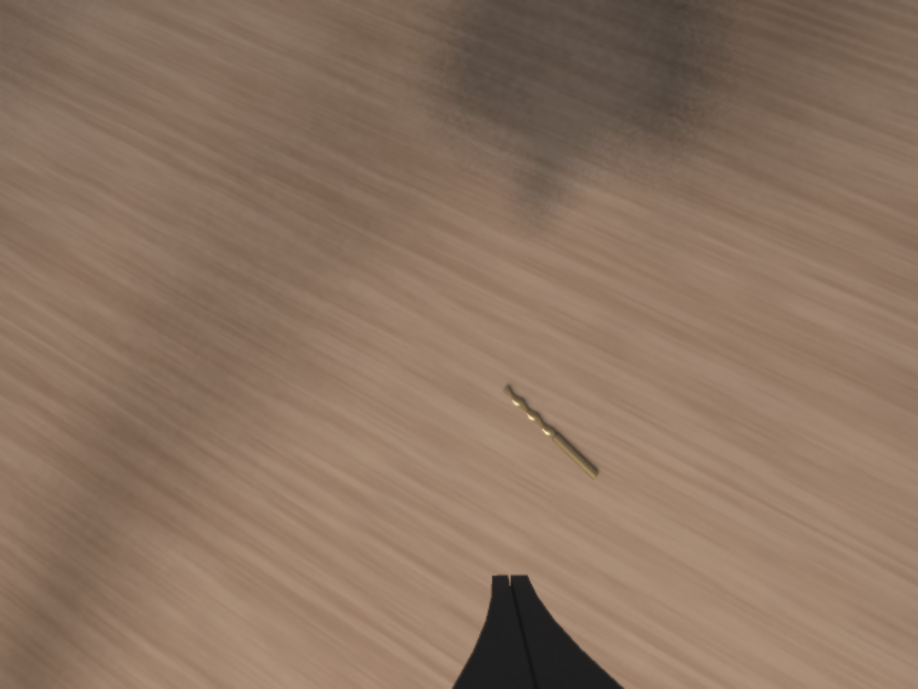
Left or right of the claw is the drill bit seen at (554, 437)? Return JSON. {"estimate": "right"}
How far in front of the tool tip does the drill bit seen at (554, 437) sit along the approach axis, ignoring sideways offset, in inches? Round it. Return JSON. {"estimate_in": 7}
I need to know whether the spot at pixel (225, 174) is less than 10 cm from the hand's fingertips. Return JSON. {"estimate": false}
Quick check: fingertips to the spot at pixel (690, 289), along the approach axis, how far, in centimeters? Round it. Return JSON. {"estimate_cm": 19}
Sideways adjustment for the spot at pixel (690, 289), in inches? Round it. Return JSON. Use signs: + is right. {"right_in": 4}
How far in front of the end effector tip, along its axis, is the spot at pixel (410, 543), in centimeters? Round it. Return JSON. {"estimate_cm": 17}
